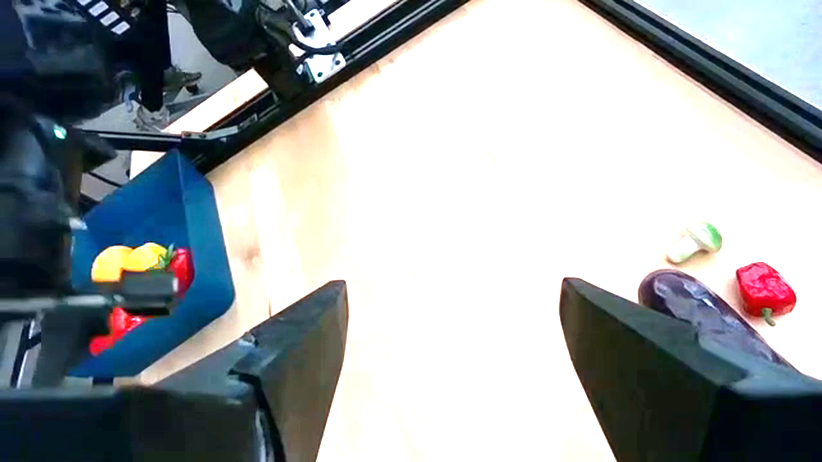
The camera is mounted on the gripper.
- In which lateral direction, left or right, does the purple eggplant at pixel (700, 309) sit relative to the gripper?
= right
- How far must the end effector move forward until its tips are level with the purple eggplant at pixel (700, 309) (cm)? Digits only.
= 13.3
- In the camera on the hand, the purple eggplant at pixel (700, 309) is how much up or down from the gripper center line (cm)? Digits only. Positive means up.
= -8.3
